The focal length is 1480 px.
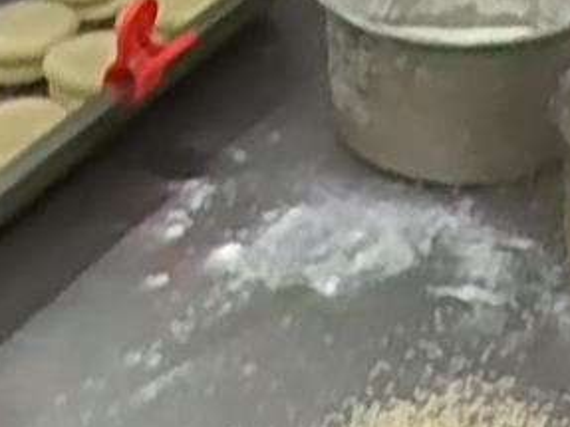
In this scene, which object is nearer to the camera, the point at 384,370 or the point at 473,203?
the point at 384,370

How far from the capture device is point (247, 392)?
24.62 inches

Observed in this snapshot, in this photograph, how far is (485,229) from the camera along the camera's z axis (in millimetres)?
717

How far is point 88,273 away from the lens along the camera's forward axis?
27.81 inches

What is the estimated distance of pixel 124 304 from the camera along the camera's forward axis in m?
0.69

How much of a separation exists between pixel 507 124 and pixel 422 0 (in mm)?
118

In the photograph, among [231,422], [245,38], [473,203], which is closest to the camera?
[231,422]

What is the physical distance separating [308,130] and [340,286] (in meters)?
0.14

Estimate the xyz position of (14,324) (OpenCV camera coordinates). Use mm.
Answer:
(-119, 50, 673)

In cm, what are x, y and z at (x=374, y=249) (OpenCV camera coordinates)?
(4.3, 1.7, 70.6)

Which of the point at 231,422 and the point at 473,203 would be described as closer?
the point at 231,422

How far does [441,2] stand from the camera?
2.694ft

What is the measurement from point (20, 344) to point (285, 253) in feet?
0.42

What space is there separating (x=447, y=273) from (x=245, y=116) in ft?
0.57

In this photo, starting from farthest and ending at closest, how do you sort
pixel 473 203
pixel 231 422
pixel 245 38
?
pixel 245 38
pixel 473 203
pixel 231 422

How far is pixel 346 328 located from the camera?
25.97 inches

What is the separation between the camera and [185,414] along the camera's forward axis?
0.62m

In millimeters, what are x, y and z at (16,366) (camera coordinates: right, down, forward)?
(-114, 66, 650)

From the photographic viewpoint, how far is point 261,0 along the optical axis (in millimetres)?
880

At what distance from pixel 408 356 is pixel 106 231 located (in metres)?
0.17

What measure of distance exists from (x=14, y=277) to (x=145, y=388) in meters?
0.10

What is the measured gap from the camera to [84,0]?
0.90 meters
